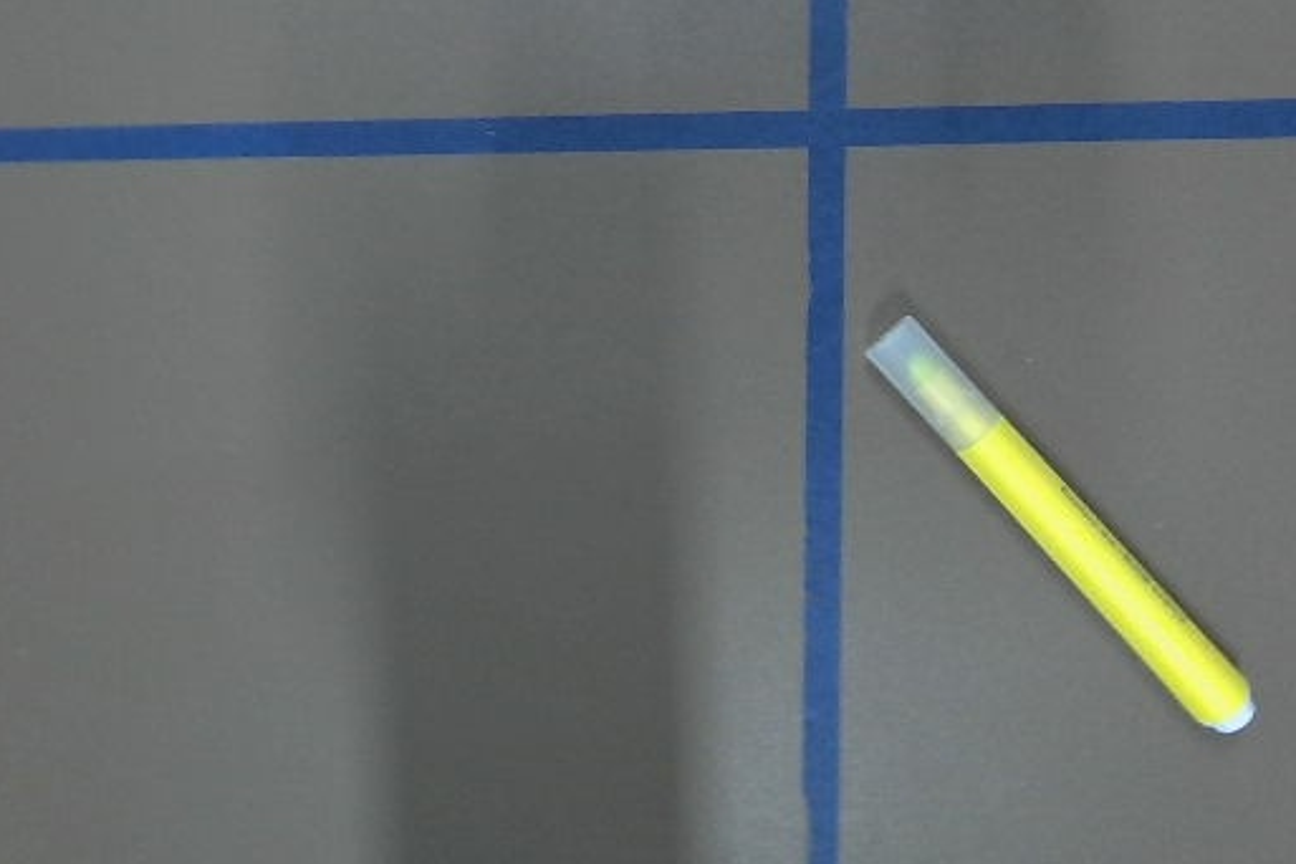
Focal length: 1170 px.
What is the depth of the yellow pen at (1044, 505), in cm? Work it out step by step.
True size ≈ 13.4 cm
Endpoints: (887, 332), (1243, 724)
Apparent size = √((1243 − 887)² + (724 − 332)²) = 530 px
Distance = focal length × true size / apparent size = 1170 × 13.4 / 530 = 29.6 cm
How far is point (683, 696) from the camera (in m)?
0.321
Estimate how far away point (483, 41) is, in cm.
32.3
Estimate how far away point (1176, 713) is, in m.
0.308
